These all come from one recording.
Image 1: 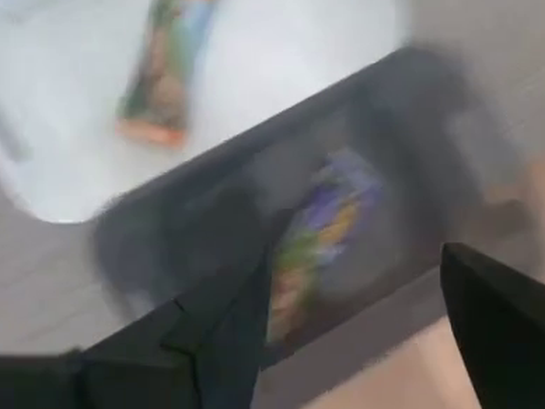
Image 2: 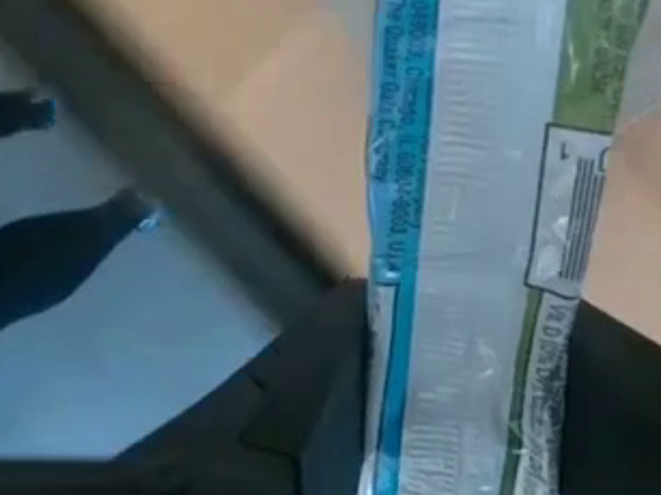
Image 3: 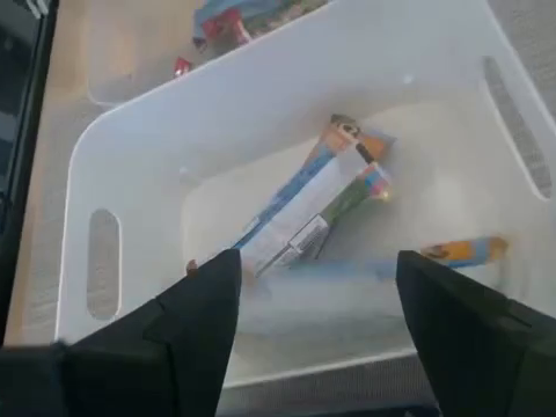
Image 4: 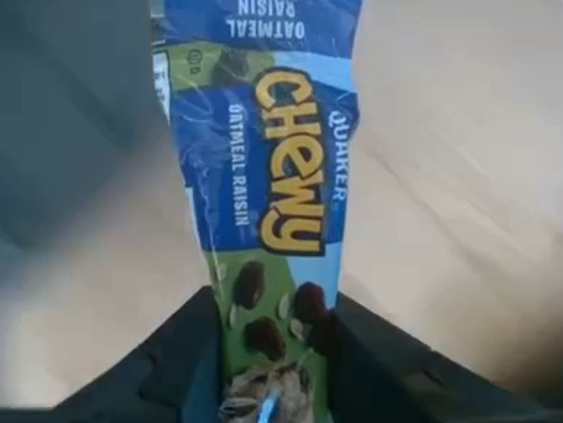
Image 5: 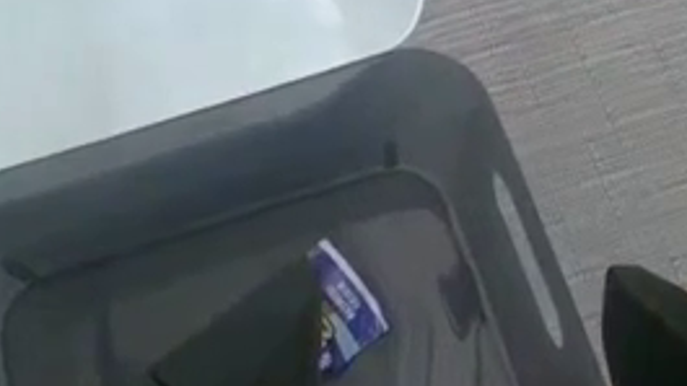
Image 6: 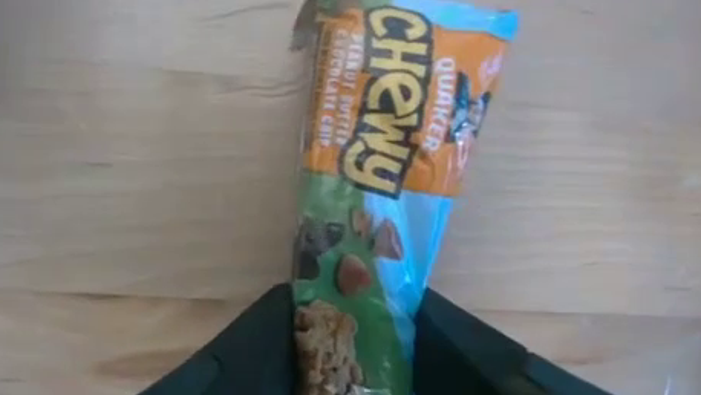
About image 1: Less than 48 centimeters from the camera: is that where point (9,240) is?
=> yes
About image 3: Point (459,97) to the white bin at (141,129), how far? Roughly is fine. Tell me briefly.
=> Around 17 centimeters, point to point.
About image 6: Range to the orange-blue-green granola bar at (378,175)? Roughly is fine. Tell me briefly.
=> Estimated at 8 centimeters.
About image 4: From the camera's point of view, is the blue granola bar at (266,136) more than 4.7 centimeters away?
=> yes
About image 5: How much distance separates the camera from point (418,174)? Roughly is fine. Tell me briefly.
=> Estimated at 32 centimeters.
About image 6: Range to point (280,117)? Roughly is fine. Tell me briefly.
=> Around 10 centimeters.
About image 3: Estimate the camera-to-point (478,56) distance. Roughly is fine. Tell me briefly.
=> Depth: 19 centimeters.
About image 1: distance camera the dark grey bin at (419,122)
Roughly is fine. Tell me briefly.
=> Somewhere near 27 centimeters.
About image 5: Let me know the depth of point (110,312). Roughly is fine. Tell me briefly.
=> That's 31 centimeters.
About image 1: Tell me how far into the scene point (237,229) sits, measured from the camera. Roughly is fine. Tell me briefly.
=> Its depth is about 28 centimeters.
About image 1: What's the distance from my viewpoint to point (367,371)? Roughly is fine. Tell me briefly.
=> Somewhere near 30 centimeters.
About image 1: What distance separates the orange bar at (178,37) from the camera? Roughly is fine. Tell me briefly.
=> It's roughly 26 centimeters from the lens.
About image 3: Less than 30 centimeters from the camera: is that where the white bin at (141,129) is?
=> yes
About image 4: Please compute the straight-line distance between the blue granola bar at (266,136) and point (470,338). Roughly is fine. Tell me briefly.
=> My estimate is 20 centimeters.
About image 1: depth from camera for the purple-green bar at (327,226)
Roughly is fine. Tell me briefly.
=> Approximately 27 centimeters.
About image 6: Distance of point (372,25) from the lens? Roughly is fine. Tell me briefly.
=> Depth: 8 centimeters.
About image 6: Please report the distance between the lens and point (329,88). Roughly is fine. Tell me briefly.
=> Somewhere near 8 centimeters.
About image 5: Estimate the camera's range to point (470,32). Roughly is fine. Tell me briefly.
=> Point (470,32) sits about 34 centimeters away.
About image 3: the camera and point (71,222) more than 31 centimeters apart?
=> no
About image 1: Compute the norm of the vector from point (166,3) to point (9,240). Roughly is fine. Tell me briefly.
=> 16 centimeters or so.
